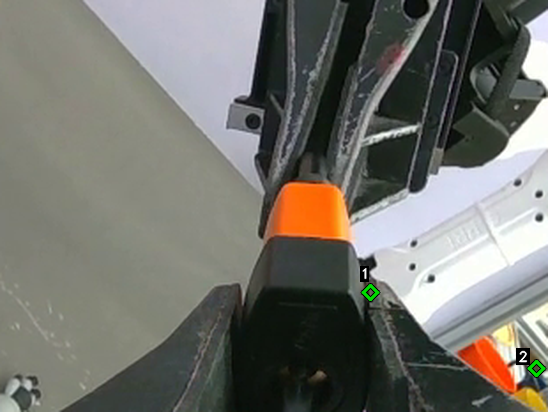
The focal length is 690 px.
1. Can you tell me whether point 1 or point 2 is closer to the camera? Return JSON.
{"answer": "point 1"}
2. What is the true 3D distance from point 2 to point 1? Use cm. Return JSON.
{"answer_cm": 146.0}
